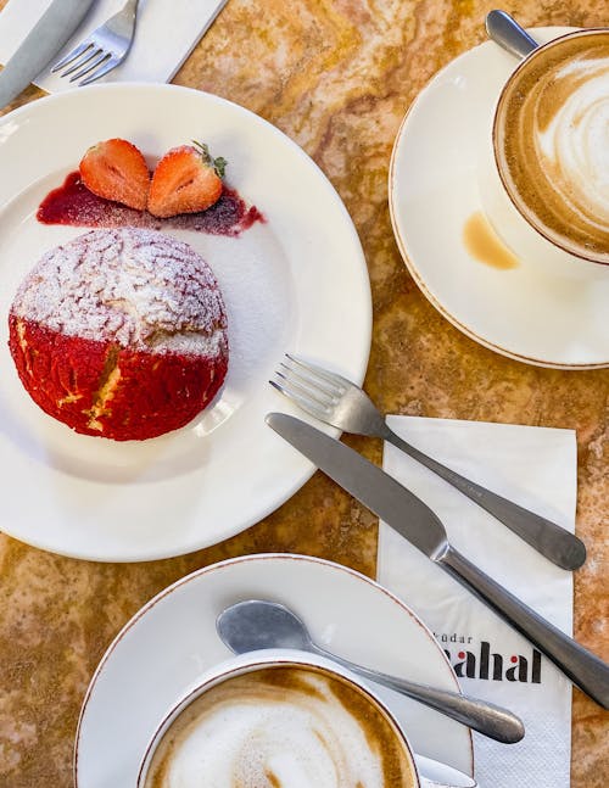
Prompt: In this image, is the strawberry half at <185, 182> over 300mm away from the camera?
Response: Yep.

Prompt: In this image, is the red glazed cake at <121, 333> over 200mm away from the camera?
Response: Yep.

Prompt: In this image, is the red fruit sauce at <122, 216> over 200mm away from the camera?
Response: Yep.

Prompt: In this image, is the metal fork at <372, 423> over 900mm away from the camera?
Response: Nope.

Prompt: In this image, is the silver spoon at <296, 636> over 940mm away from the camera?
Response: Nope.

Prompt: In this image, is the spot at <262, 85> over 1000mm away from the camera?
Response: Nope.

